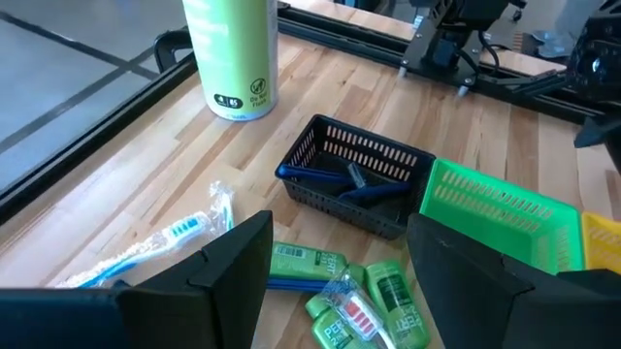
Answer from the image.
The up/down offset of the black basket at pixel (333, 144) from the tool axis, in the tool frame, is 0.045 m down.
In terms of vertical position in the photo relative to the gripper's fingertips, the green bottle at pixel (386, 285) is further down.
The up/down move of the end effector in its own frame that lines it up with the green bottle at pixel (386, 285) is 0.141 m down.
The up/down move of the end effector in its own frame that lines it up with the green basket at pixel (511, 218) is 0.113 m down.
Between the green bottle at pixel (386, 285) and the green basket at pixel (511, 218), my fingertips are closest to the green bottle.
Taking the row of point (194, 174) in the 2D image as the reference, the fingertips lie below it.
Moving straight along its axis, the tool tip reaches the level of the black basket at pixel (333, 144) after 0.303 m.
